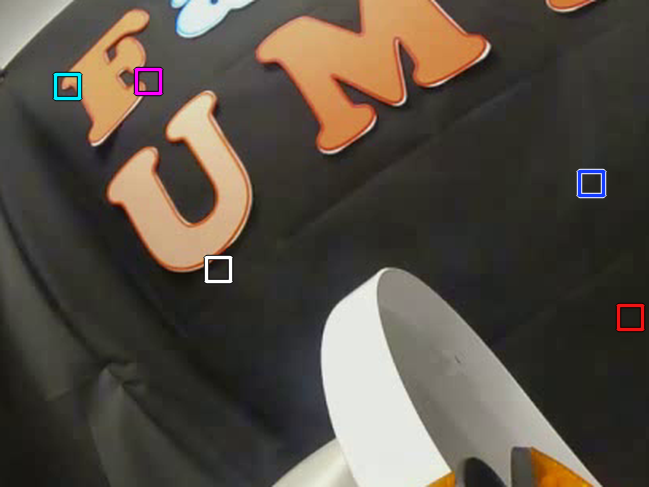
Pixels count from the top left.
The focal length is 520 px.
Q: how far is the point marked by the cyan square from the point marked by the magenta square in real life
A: Around 311 mm.
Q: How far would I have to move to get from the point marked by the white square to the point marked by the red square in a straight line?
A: Around 765 mm.
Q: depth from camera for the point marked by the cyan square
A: Around 1206 mm.
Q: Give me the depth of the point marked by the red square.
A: Around 756 mm.
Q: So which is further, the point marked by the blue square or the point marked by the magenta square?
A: The point marked by the magenta square.
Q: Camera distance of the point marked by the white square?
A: Around 1012 mm.
